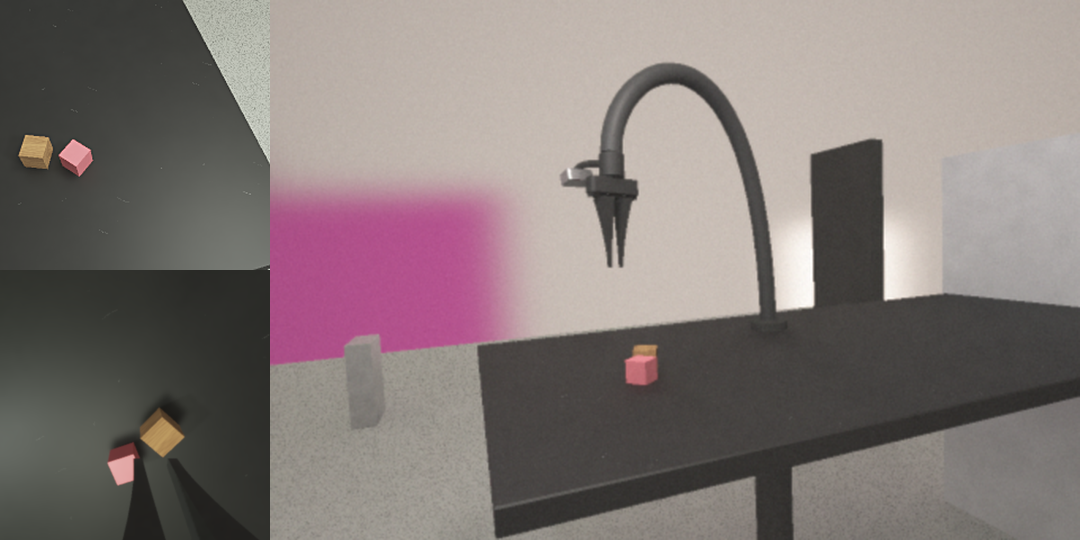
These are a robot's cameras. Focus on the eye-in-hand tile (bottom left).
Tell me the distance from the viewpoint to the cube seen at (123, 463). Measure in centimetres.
It's 33.0 cm away.
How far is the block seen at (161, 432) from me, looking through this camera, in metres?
About 0.315 m.
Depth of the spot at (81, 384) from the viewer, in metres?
0.336 m or so.
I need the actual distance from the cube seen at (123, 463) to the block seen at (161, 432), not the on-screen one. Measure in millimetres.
My estimate is 66 mm.
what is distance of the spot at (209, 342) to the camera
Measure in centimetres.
It's roughly 32.2 cm from the lens.
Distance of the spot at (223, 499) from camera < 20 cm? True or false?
false
